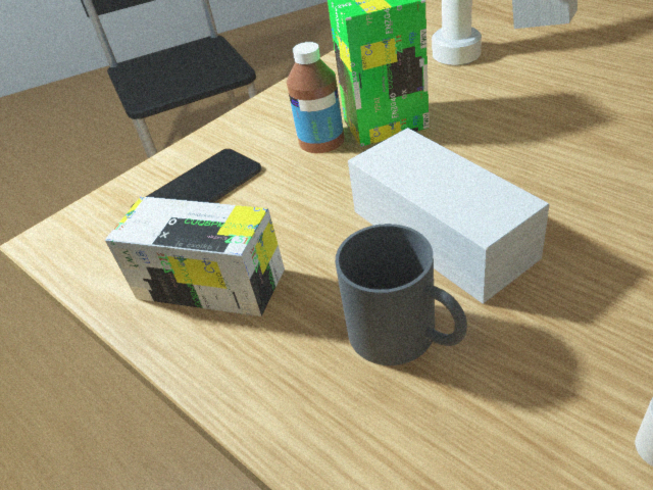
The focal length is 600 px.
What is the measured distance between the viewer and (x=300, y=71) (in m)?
0.703

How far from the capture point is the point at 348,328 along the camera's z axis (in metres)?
0.513

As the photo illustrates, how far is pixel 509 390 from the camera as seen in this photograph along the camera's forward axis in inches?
18.65

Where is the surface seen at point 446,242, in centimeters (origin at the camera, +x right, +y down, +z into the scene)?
(11.0, -0.2, 54.2)

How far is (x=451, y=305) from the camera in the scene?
0.450 m

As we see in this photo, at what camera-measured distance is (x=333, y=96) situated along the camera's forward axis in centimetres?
72.2

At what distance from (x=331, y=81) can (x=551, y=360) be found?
0.411 meters

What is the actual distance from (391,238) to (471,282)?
9.2 cm

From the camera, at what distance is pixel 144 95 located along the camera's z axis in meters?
1.998

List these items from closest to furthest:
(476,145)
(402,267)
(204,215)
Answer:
(402,267) → (204,215) → (476,145)

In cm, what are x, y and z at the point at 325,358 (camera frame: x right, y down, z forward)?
(0.0, 10.0, 52.5)

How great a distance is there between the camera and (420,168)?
59.1 centimetres

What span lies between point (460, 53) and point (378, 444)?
0.621m

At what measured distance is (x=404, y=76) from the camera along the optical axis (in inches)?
28.08

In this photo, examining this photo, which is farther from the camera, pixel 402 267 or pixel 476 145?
pixel 476 145

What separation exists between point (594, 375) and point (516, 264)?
0.400 feet

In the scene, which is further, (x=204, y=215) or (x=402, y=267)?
(x=204, y=215)

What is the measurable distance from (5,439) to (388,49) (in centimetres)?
152.0

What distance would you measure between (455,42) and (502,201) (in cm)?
42.1

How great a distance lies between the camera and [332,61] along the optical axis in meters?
0.950

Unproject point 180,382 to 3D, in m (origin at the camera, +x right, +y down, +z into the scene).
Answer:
(-0.127, 0.120, 0.530)

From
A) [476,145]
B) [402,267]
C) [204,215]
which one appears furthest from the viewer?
[476,145]
